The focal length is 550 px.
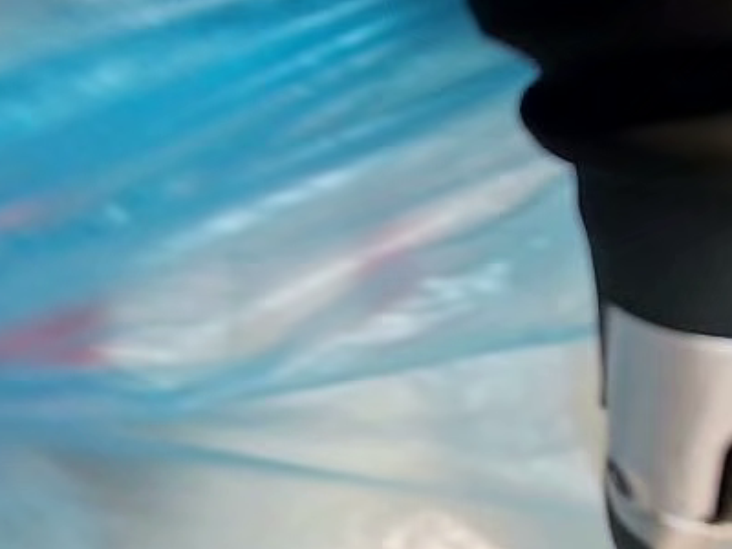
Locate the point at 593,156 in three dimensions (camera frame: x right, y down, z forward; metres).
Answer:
(0.036, -0.018, 0.083)

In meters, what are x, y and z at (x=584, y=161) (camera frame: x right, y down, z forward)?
(0.035, -0.018, 0.086)

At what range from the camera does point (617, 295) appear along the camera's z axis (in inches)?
3.56

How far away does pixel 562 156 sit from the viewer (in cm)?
9.0

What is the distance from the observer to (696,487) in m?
0.093

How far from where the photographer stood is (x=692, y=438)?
0.089 metres

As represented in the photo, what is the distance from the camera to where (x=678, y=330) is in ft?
0.274

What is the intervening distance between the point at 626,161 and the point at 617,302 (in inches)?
0.98

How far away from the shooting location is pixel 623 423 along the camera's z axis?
0.104m

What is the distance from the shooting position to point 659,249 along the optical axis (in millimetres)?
80

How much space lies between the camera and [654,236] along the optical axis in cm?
8.0

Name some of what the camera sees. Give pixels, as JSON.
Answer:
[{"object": "bag", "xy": [163, 253]}]
